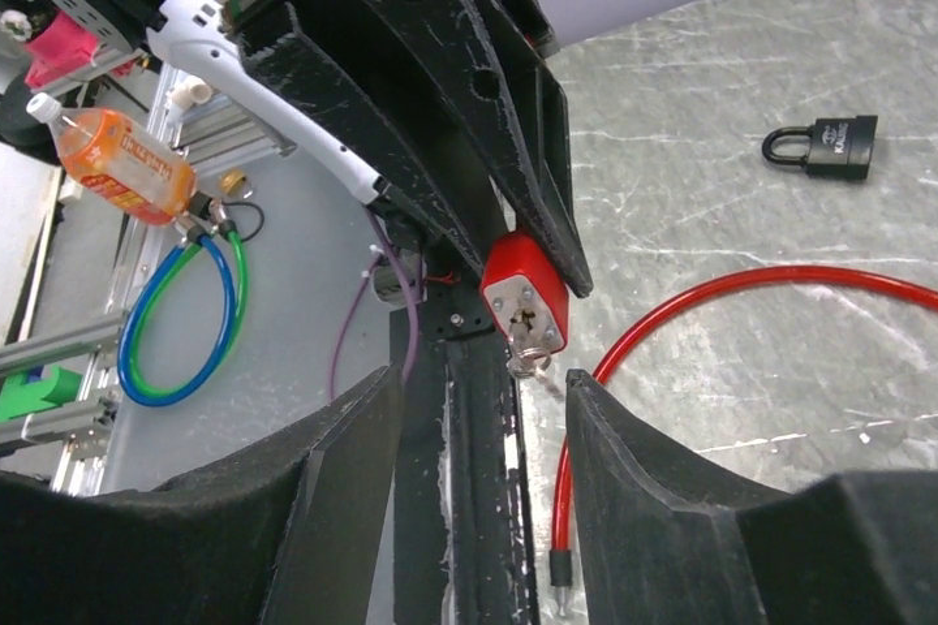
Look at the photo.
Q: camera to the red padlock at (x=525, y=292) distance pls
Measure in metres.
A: Roughly 0.169 metres.
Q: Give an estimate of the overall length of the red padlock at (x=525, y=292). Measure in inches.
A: Roughly 1.6 inches.
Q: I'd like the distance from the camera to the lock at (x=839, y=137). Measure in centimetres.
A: Roughly 48.1 centimetres.
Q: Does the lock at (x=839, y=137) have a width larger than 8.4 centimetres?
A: No.
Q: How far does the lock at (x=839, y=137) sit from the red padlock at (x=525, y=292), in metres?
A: Roughly 0.444 metres.
